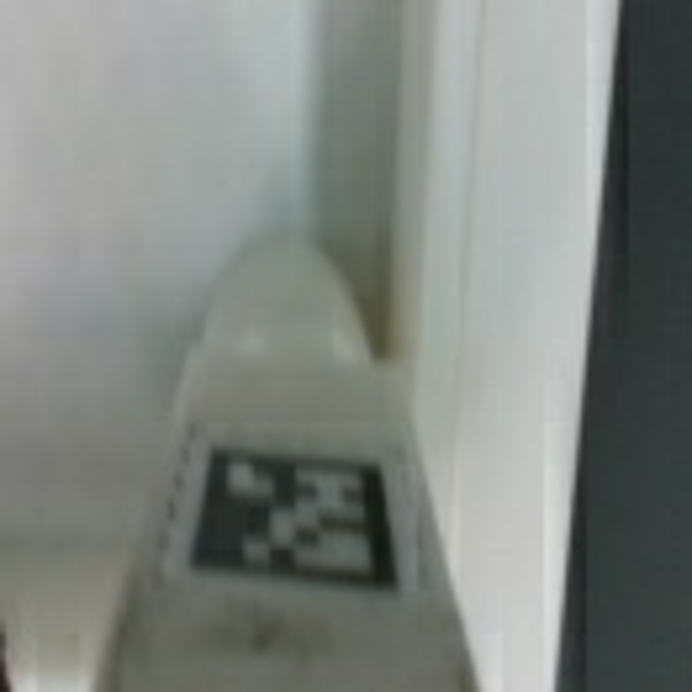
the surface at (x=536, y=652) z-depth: 0.147 m.
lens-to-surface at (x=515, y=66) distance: 0.126 m.
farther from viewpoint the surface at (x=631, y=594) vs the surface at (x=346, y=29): The surface at (x=631, y=594).
